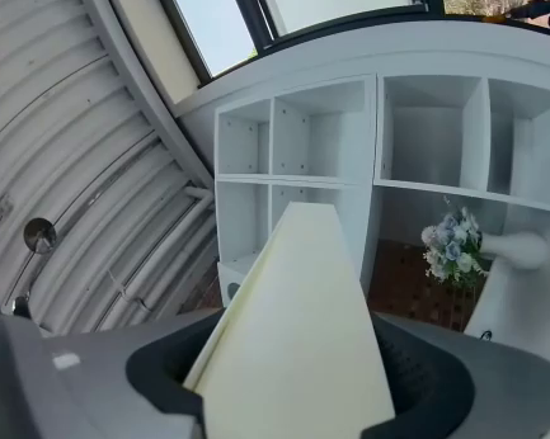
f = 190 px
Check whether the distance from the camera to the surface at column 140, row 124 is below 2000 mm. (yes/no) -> Yes
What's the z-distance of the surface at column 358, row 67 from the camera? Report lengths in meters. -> 0.494 m
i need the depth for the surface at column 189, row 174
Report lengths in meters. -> 1.605 m
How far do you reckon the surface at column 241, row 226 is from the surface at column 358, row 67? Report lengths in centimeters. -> 81.6 cm
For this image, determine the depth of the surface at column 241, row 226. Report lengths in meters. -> 0.933 m
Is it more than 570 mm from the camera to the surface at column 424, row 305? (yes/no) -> Yes
